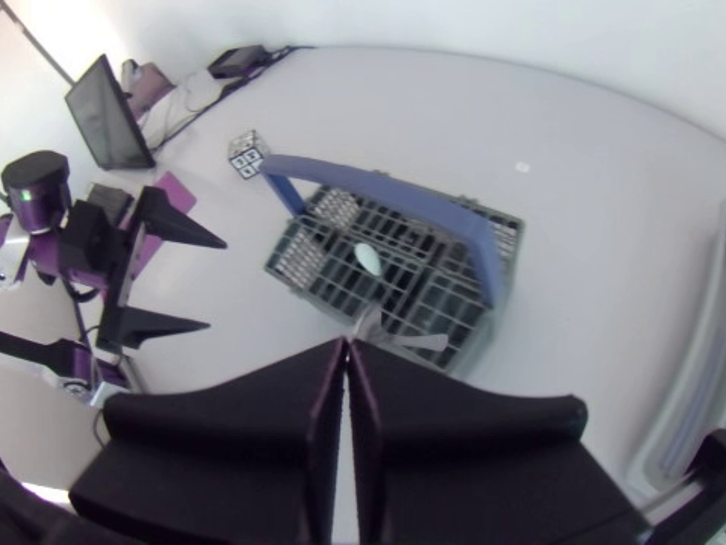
**Question:** What depth would a depth sensor at the camera report for the spot at (230, 291)? Tell me briefly.
**Answer:** Estimated at 51.5 centimetres.

**Question:** What's the distance between the spot at (268, 327) and the spot at (236, 164)? Tell me briefly.
**Answer:** Approximately 32.9 centimetres.

**Question:** What depth would a depth sensor at the camera report for the spot at (268, 327)? Answer in a sentence.
**Answer:** The depth is 45.8 centimetres.

**Question:** I need the actual distance from the spot at (342, 58) to the spot at (502, 102), not the on-screen one. Tell me briefly.
**Answer:** About 45.6 centimetres apart.

**Question:** Work out how far the spot at (502, 102) is from the camera's viewpoint. Tell me briefly.
**Answer:** Close to 50.0 centimetres.

**Question:** does the spot at (236, 164) sit further than 95 centimetres away from the lens
**Answer:** No.

**Question:** Say how far the spot at (524, 202) is from the spot at (230, 291). Tell me briefly.
**Answer:** Around 44.9 centimetres, point to point.

